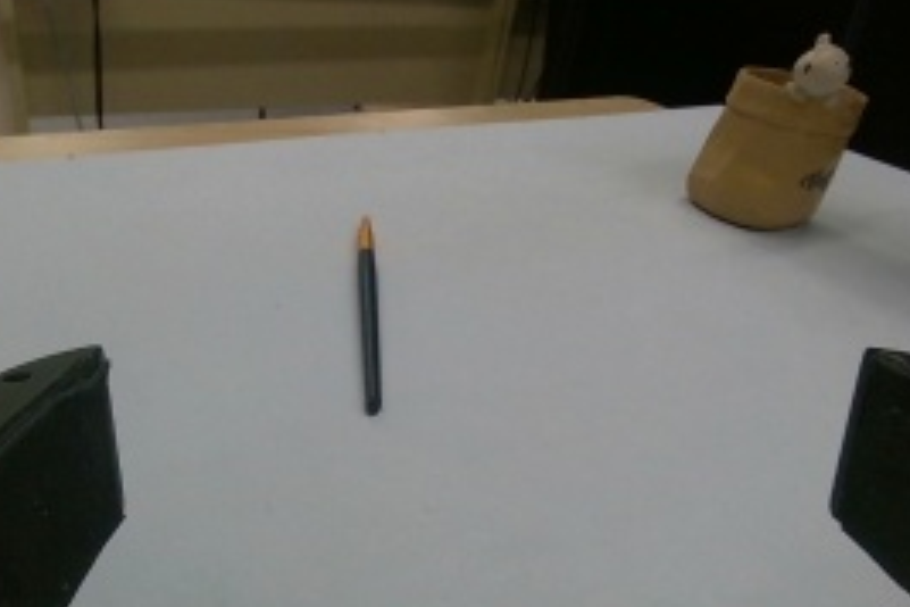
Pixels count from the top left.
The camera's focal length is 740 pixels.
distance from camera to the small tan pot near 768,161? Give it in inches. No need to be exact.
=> About 16 inches.
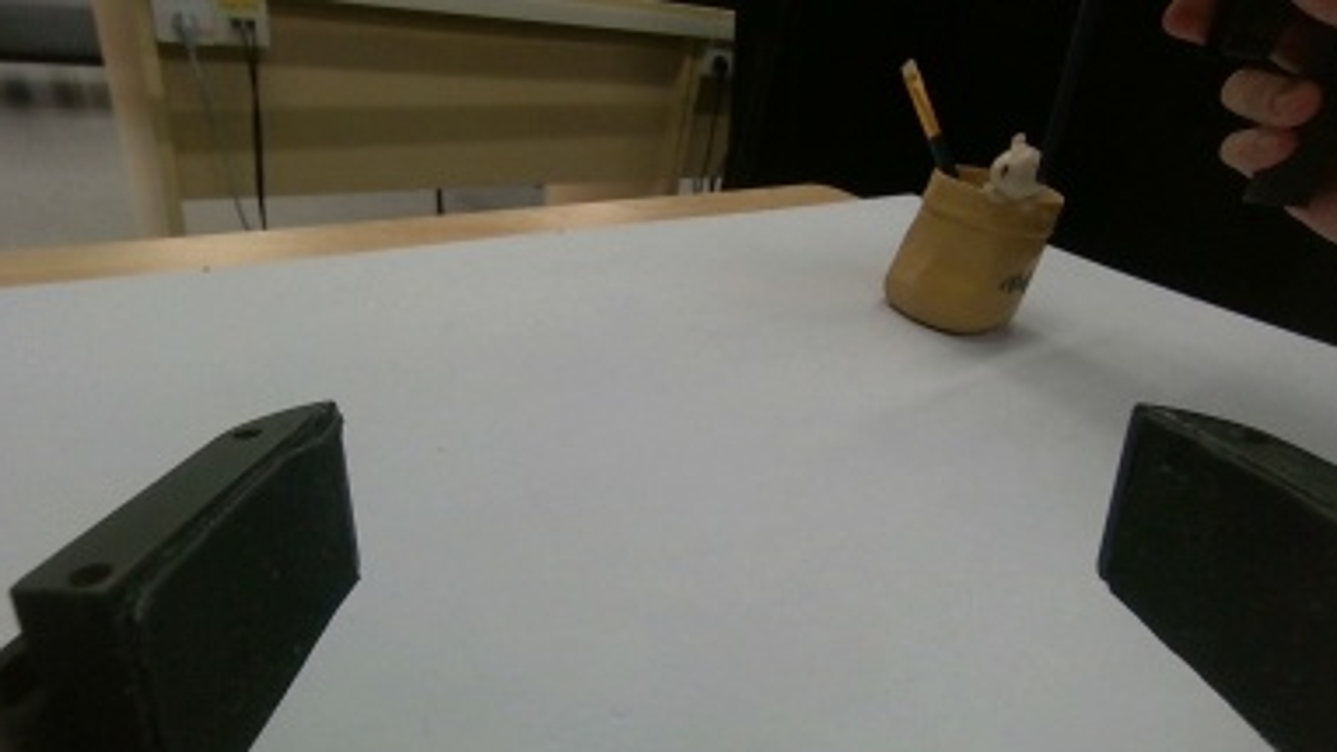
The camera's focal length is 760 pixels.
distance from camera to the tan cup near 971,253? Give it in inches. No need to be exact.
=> About 16 inches.
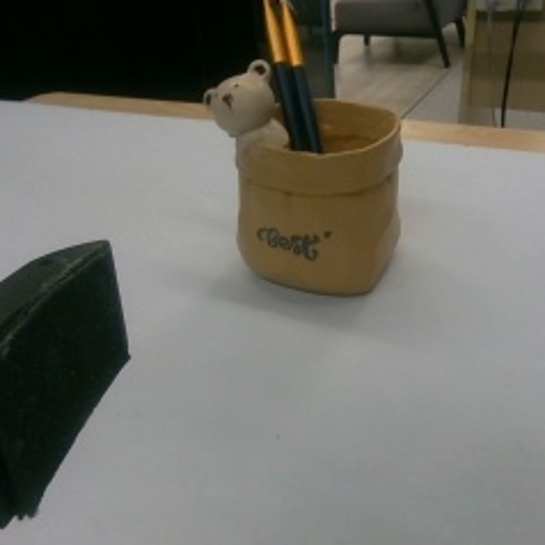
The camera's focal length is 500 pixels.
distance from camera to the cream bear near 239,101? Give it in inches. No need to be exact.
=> About 8 inches.
